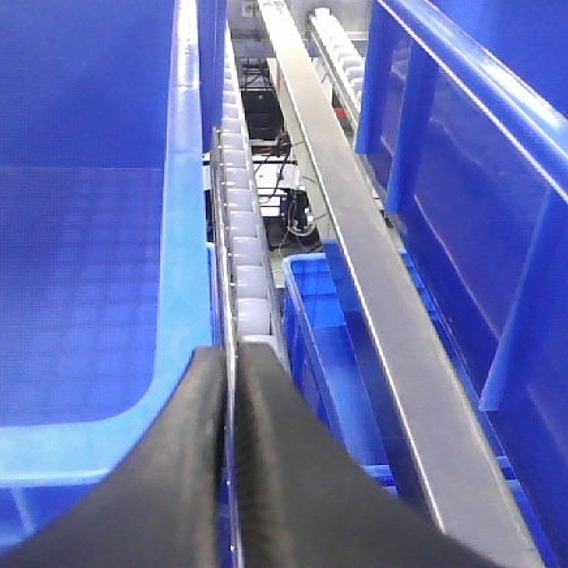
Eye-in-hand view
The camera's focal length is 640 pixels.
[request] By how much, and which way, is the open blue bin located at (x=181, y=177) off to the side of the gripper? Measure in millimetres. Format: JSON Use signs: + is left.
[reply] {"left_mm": 18}
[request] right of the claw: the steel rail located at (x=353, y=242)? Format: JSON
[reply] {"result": true}
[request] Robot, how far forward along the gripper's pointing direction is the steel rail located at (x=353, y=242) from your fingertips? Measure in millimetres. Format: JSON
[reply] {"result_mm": 297}
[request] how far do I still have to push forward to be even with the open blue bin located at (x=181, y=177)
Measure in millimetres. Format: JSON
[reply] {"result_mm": 141}
